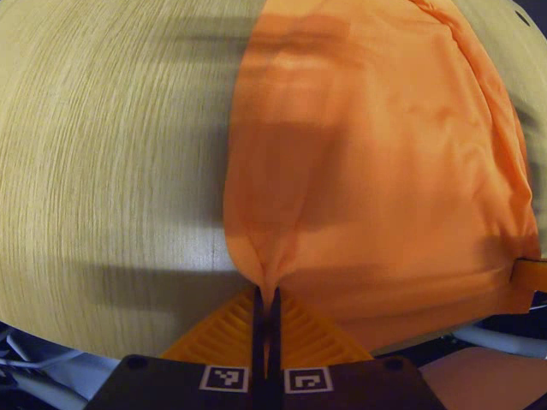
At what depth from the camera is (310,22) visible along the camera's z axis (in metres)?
0.169

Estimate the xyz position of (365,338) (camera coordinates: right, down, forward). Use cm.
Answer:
(6.3, 10.5, 16.0)

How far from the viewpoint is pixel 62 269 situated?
0.130 m

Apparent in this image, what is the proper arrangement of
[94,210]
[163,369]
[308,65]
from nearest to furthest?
[163,369], [94,210], [308,65]

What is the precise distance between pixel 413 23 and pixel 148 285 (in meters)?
0.332

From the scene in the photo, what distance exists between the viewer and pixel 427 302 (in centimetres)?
16.9

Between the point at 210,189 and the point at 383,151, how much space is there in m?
0.113

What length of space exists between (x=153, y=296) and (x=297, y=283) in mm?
85

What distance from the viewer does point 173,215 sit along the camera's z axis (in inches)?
5.77

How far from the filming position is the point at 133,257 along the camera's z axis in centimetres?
14.1

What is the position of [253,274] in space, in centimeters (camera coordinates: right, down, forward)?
(-1.1, 4.4, 14.8)

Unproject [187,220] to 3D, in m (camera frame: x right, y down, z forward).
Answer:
(-0.048, 0.010, 0.148)

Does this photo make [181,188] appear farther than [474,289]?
No

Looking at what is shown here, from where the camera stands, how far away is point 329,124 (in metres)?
0.161

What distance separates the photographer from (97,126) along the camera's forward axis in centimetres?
13.9

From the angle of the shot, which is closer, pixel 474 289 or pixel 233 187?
pixel 233 187

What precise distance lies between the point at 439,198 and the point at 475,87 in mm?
141

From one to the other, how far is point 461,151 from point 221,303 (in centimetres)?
21.7

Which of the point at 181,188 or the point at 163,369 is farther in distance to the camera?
the point at 181,188

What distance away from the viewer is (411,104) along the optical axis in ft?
0.579

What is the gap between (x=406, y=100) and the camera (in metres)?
0.176

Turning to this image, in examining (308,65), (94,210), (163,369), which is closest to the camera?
(163,369)

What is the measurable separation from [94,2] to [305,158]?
0.817ft
